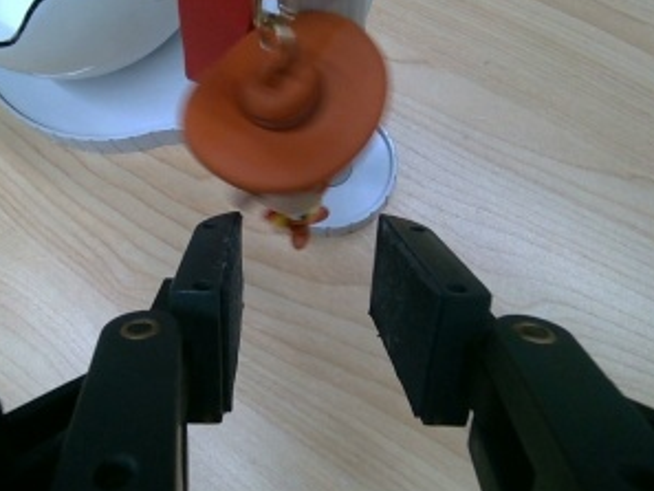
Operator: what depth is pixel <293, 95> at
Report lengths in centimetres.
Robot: 8.8 cm.
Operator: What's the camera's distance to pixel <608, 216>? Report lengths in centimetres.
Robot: 22.6 cm.
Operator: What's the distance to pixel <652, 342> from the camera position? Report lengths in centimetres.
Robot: 21.6 cm.
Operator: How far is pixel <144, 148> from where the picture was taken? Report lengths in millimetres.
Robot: 227 mm.
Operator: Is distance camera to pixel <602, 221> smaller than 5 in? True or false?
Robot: False.
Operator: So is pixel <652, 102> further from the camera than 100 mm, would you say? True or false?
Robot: True.
